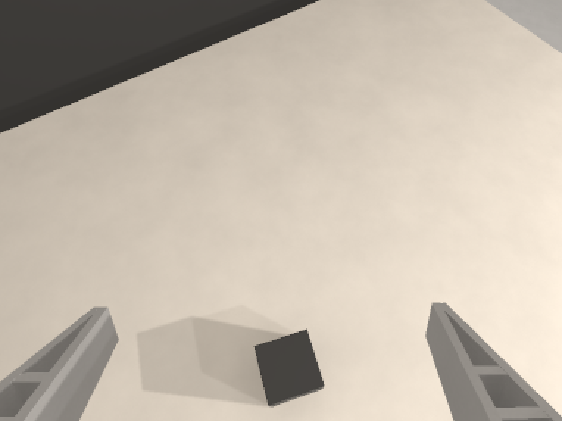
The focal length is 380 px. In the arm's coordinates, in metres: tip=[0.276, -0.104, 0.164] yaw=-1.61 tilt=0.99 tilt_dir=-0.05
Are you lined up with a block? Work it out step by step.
Block: pixel (289, 368)
Spot straight below the gripper: (289, 379)
Gap right in the image ≈ -0.001 m
Gap up in the image ≈ 0.008 m
Image right, in the arm's axes = (cos(yaw), sin(yaw)) = (cos(-1.61), sin(-1.61)) = (-0.039, -0.999)
Image up, in the arm's axes = (-sin(yaw), cos(yaw)) = (0.999, -0.039)
Move = gap right × image right + gap up × image up = -0.001 × (-0.039, -0.999) + 0.008 × (0.999, -0.039) = (0.008, 0.001) m
Goal = tip + move = (0.276, -0.104) + (0.008, 0.001) = (0.284, -0.103) m
Distance to move = √(0.008² + 0.001²) = 0.008 m
Lined up (within 0.02 m)? 0.008 < 0.02, so yes
